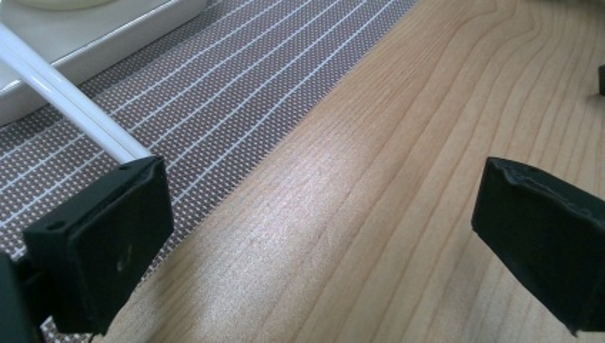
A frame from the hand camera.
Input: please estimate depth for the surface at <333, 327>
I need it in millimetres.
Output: Looks like 96 mm.
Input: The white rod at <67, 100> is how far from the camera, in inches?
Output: Approximately 3.6 in.
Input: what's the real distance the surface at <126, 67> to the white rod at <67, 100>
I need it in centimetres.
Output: roughly 6.3 cm
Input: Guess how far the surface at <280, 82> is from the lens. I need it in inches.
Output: Around 5.8 in.
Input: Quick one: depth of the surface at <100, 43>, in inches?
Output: Roughly 5.0 in.
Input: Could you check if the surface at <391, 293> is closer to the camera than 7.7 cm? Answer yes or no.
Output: no
